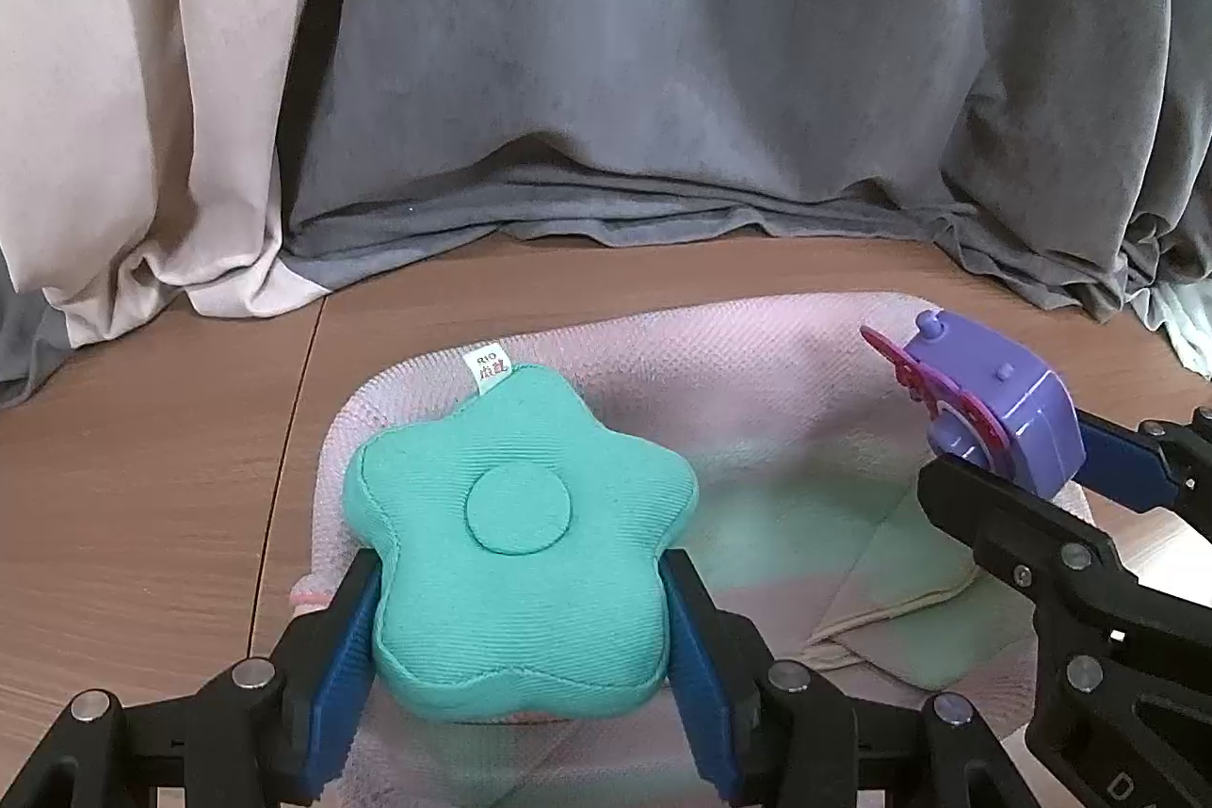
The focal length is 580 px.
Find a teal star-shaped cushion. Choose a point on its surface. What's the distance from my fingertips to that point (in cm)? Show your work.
Where the fingertips would meet: pixel (518, 564), depth ≈ 13.1 cm
Teal star-shaped cushion: pixel (524, 546), depth ≈ 10.5 cm
Forward = object depth - fingertip depth = 10.5 - 13.1 = -2.6 cm
Right of the fingertips ≈ 0.1 cm
Down from the fingertips ≈ -1.0 cm
Total distance = √(forward² + right² + down²) = √((-2.6)² + 0.1² + (-1.0)²) = 2.8 cm
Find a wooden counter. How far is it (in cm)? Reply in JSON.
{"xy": [123, 476], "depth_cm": 29.8}
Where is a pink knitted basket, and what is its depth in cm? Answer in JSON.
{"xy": [754, 363], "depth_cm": 17.5}
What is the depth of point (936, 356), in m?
0.108
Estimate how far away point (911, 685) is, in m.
0.173
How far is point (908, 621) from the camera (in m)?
0.182
